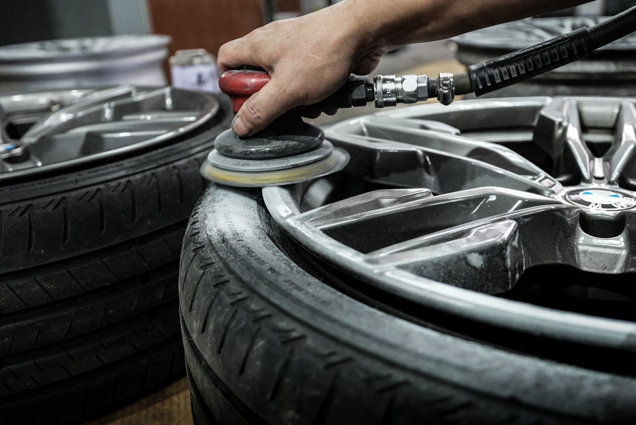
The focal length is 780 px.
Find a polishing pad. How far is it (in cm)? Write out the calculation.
Location: (277, 174)
Opposite edges: (205, 177), (346, 164)
Size in the image = sqrt((346 - 205)**2 + (177 - 164)**2) = 142 px
Real size ~ 14.5 cm
Distance from the camera = focal length * real size / size in the image = 780 * 14.5 / 142 = 79.6 cm
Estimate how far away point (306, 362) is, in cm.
55.2
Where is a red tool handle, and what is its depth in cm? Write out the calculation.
Location: (242, 84)
Opposite edges: (223, 92), (268, 74)
Size in the image = sqrt((268 - 223)**2 + (92 - 74)**2) = 48 px
Real size ~ 4.9 cm
Distance from the camera = focal length * real size / size in the image = 780 * 4.9 / 48 = 79.6 cm
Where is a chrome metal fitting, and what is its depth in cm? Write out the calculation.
Location: (400, 89)
Opposite edges: (374, 91), (428, 86)
Size in the image = sqrt((428 - 374)**2 + (91 - 86)**2) = 54 px
Real size ~ 5.5 cm
Distance from the camera = focal length * real size / size in the image = 780 * 5.5 / 54 = 79.4 cm
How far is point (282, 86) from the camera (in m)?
0.754
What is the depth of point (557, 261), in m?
0.748
